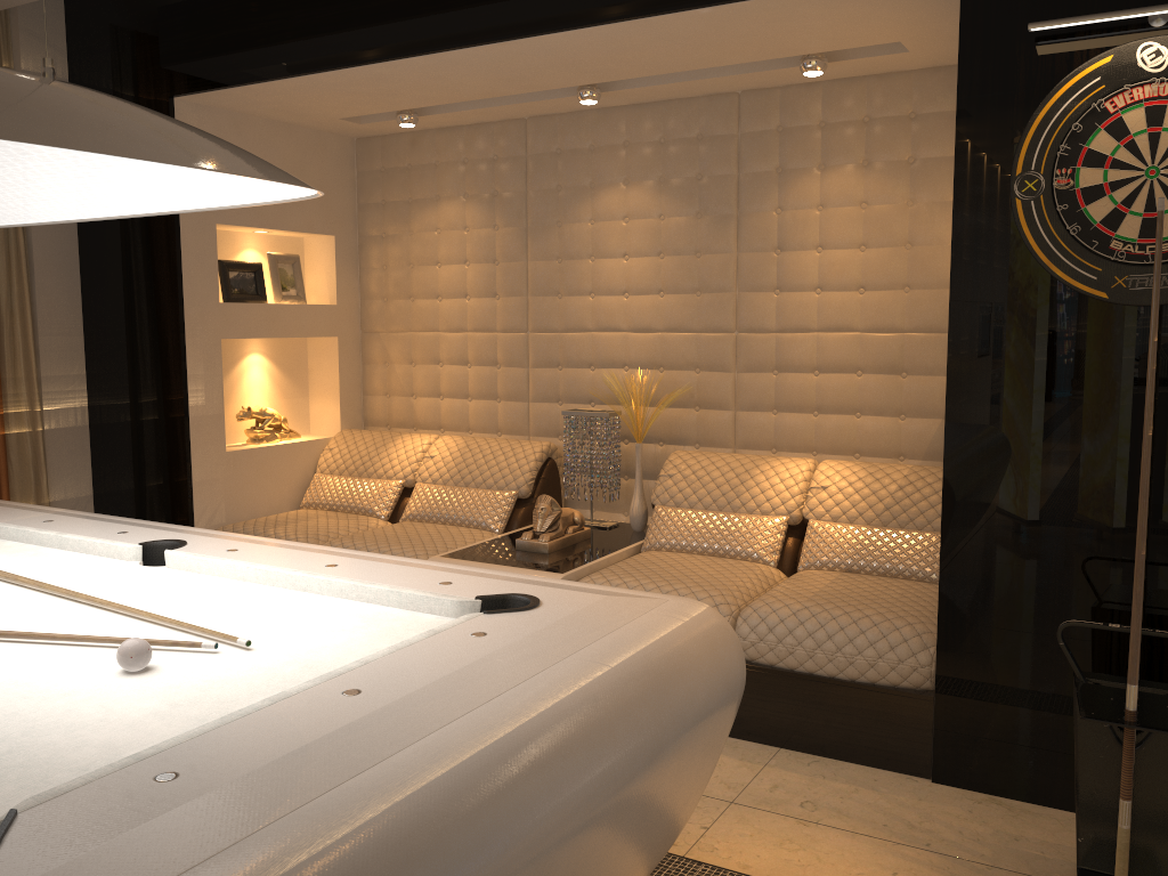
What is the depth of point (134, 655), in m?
1.702
